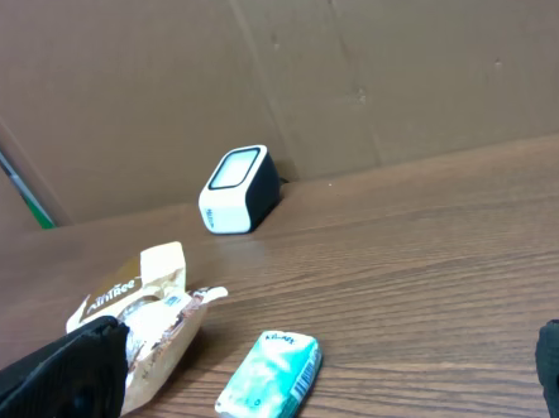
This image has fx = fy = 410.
What left-right and up-down translation of the end effector aligns it with the pale green packet located at [264, 392], leaving depth alone? -> 5.5cm to the left, 18.0cm down
Lateral offset, tool tip to the pale pouch located at [141, 296]? -> 20.0cm to the left
What's the distance to the pale green packet located at [264, 392] from the camera position? -> 28.9cm
How far ahead of the fingertips is the pale pouch located at [141, 296], measured along the gripper's pointing direction? -> 24.9cm
